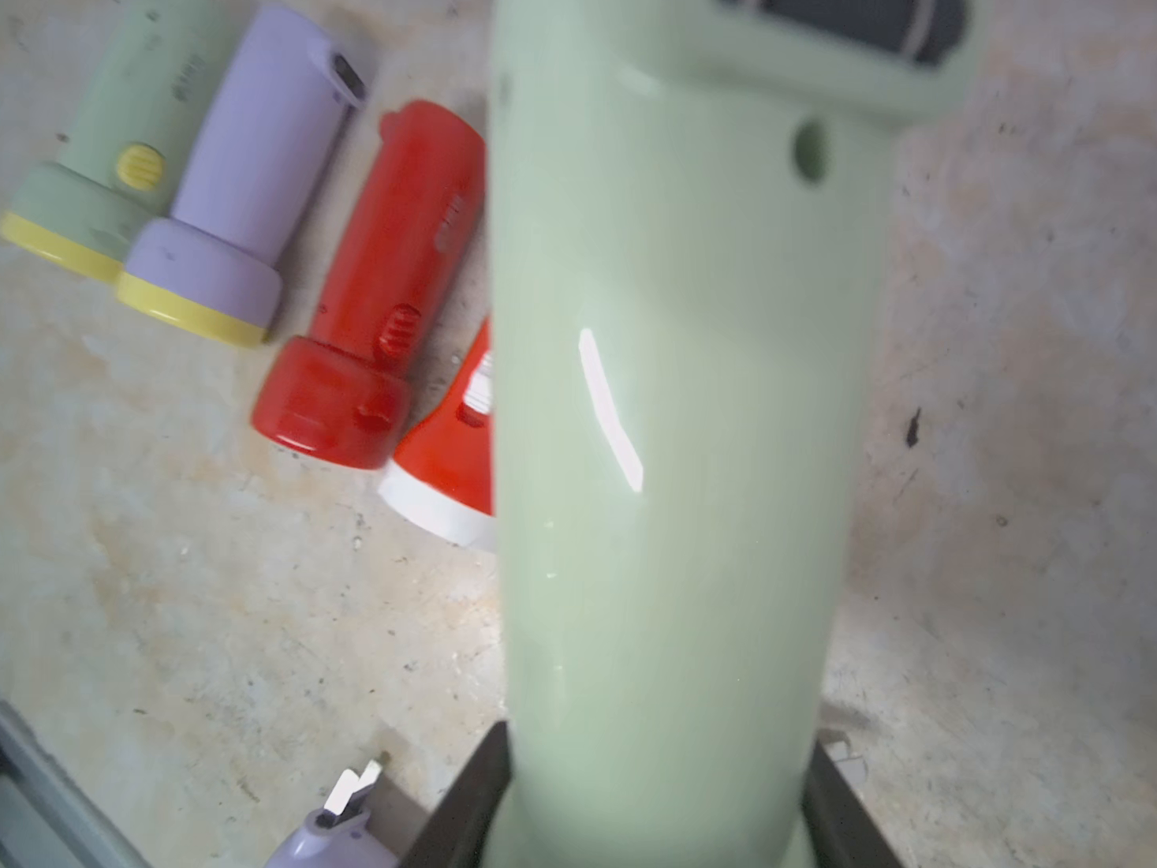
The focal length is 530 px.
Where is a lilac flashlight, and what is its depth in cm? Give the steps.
Position in the image: (199, 277)
Edge pixels: (182, 328), (311, 22)
Span in the image = √((311 − 182)² + (328 − 22)²) = 332 px
Actual span ≈ 11.7 cm
Depth = focal length × actual span / span in the image = 530 × 11.7 / 332 = 18.7 cm
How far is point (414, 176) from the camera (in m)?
0.18
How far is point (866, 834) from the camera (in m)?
0.07
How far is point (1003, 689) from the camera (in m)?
0.15
